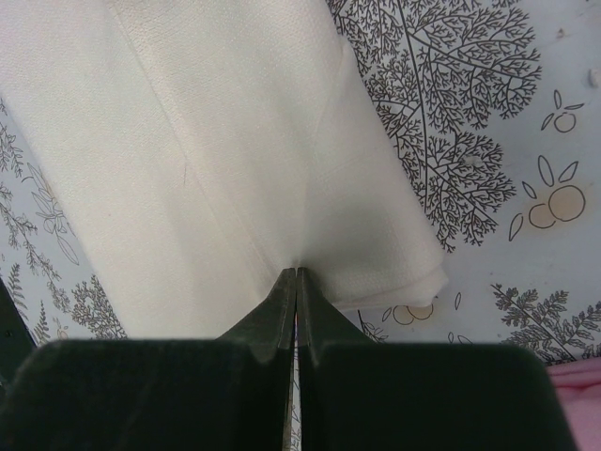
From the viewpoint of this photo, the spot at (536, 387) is 0.032 metres away.
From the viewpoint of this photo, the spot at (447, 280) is 0.133 metres away.
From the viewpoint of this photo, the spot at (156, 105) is 0.153 metres away.
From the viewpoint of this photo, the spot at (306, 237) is 0.141 metres away.
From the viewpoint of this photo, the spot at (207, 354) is 0.034 metres away.
